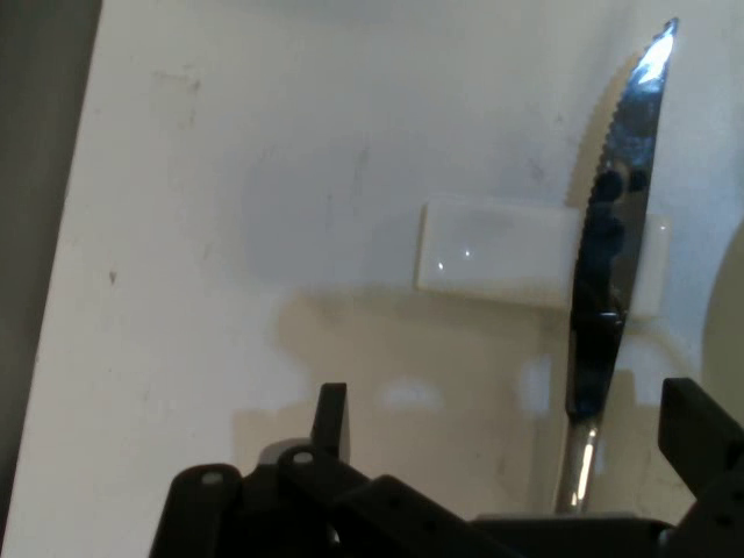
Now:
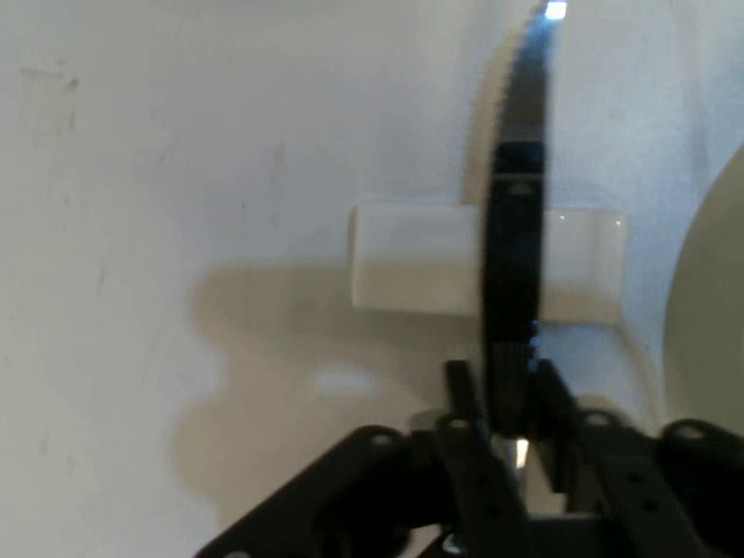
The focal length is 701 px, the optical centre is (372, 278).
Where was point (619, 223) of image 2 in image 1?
[663, 229]
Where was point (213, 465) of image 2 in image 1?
[288, 421]
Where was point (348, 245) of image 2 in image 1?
[418, 236]
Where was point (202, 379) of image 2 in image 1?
[285, 345]
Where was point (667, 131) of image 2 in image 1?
[714, 149]
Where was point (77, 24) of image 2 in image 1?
[202, 37]
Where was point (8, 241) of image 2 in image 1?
[132, 217]
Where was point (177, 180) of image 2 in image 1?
[275, 173]
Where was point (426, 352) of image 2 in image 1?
[481, 335]
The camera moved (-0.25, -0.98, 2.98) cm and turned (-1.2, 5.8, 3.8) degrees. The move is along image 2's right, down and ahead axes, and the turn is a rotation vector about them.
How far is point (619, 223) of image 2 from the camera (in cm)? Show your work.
In image 1: (663, 229)
Lens distortion: small
Without the rotation = (663, 229) rotated by (1.2, -5.8, -3.8) degrees = (579, 200)
Shift in x = 579 - 619 = -40 px
Pixels from centre = 579 - 372 = 207 px
Depth = (focal length × move right - pixels from centre × move ahead) / shift = (701 × (-0.25) - 207 × 2.98) / (-40) = (-175.25 - 616.86) / (-40) = -792.11 / (-40) = 19.8 cm
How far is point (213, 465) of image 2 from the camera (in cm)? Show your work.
In image 1: (288, 421)
Lens distortion: small
Without the rotation = (288, 421) rotated by (1.2, -5.8, -3.8) degrees = (225, 416)
Shift in y = 416 - 465 = -49 px
Pixels from centre = 416 - 278 = 138 px
Depth = (focal length × move down - pixels from centre × move ahead) / shift = (701 × (-0.98) - 138 × 2.98) / (-49) = (-686.98 - 411.24) / (-49) = -1098.22 / (-49) = 22.4 cm
